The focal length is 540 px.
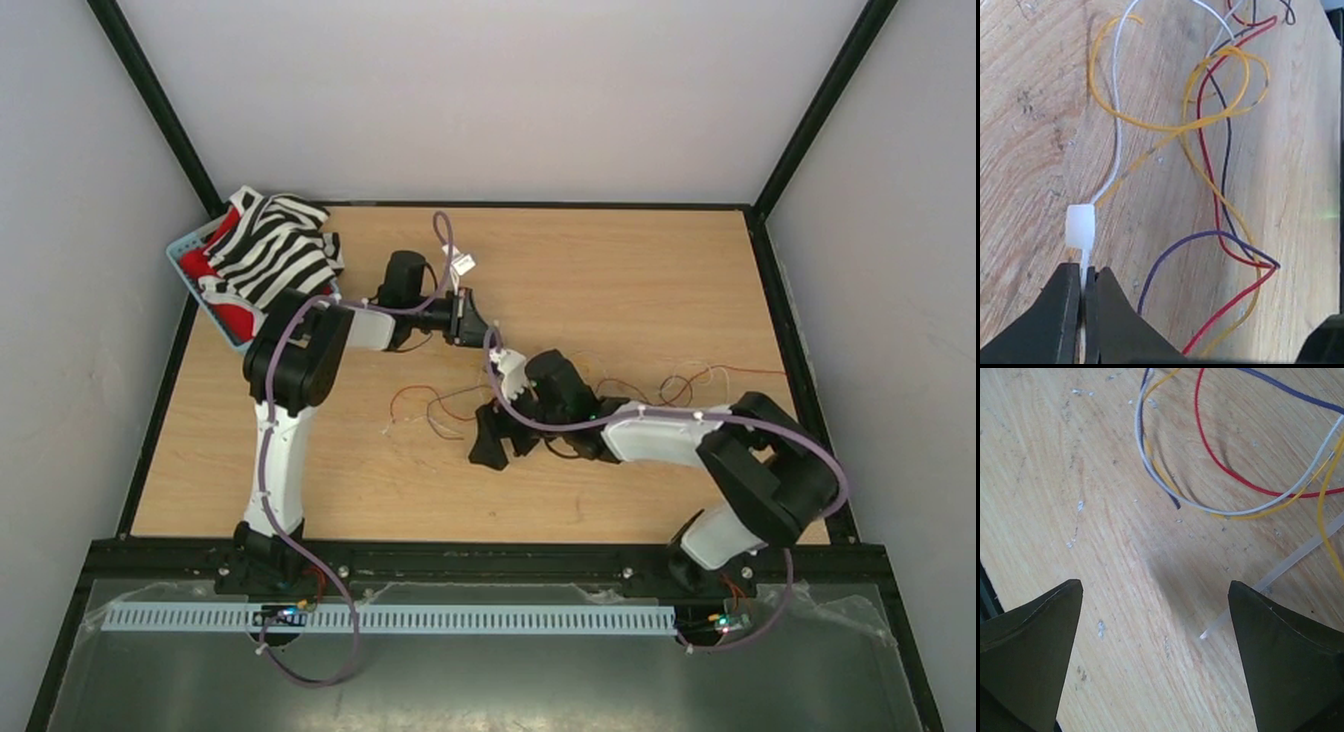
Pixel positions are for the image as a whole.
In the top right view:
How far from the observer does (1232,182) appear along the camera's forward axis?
1.131 ft

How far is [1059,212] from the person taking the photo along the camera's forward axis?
20.4 cm

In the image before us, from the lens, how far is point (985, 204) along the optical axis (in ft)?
0.569

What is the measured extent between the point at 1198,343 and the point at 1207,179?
0.310 ft

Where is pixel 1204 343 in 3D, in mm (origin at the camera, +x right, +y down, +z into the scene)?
(21, 82, 274)

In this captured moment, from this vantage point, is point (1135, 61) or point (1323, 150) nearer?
point (1135, 61)

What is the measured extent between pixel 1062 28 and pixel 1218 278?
0.511ft

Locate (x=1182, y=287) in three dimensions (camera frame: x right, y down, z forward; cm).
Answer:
(1.0, 5.2, 26.8)

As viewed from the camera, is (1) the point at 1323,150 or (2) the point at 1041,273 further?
(1) the point at 1323,150

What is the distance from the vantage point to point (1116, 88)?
0.839 feet

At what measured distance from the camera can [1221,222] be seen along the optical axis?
0.320 metres

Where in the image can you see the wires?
(1218, 114)

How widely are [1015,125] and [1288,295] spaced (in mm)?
255

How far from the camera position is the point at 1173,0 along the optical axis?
32.8 cm

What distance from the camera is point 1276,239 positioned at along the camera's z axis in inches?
15.25

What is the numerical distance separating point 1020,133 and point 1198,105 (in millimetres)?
150

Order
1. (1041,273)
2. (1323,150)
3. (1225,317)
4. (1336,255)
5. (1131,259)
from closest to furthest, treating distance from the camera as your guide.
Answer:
(1041,273)
(1131,259)
(1225,317)
(1336,255)
(1323,150)

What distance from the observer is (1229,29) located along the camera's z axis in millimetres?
397
